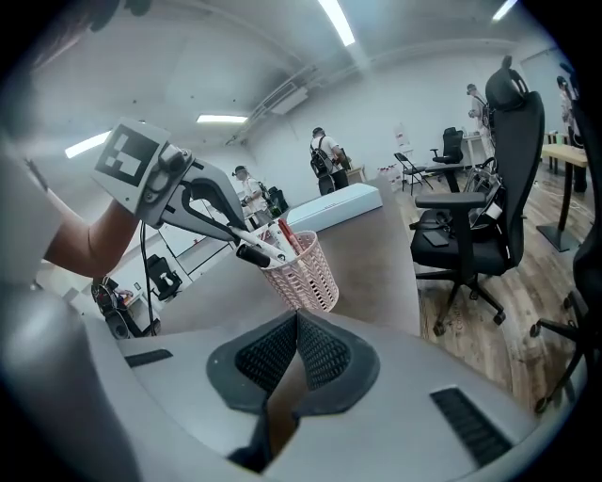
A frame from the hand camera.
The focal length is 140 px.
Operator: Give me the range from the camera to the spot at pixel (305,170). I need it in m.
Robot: 3.828 metres from the camera.
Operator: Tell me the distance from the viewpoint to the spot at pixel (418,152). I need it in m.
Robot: I'd say 2.259 metres.
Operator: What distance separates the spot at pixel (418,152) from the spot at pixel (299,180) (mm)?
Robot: Roughly 3121 millimetres.
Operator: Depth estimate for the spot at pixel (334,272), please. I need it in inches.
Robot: Approximately 10.0 inches.
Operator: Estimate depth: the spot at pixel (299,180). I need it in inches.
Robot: 159.2 inches or so.
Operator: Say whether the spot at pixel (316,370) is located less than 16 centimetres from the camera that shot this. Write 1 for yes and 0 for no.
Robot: 1
